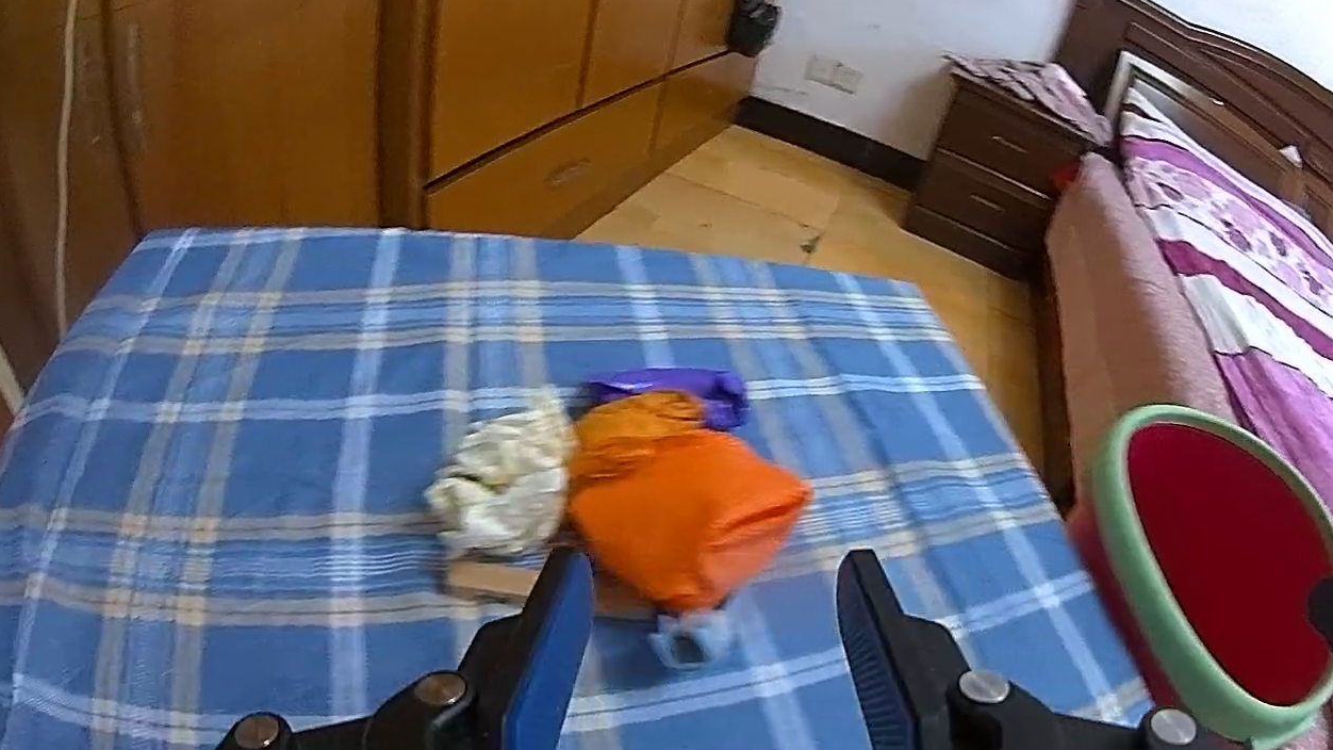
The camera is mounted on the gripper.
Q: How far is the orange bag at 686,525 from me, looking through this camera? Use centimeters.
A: About 21.0 cm.
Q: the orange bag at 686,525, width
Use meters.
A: About 0.061 m.
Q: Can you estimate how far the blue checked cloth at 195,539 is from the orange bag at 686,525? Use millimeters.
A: About 200 mm.
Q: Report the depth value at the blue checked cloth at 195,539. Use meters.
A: About 0.194 m.
